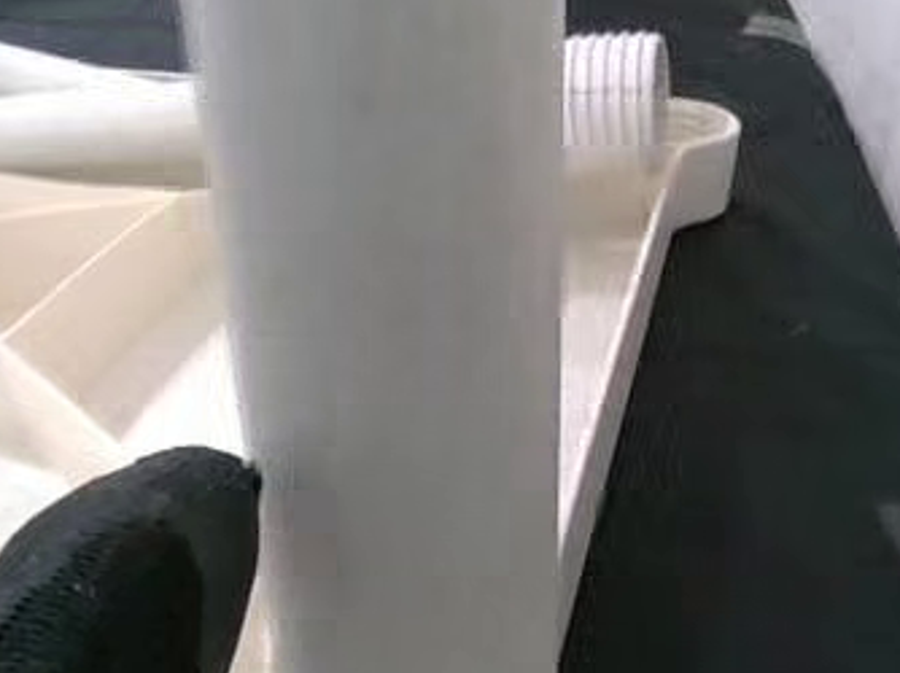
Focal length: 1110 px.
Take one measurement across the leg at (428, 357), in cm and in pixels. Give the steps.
Real size ≈ 3.0 cm
Endpoints: (235, 366), (558, 352)
Apparent size = √((558 − 235)² + (366 − 352)²) = 323 px
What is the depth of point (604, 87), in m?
0.38
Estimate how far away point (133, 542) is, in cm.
7.7
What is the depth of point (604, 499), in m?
0.31
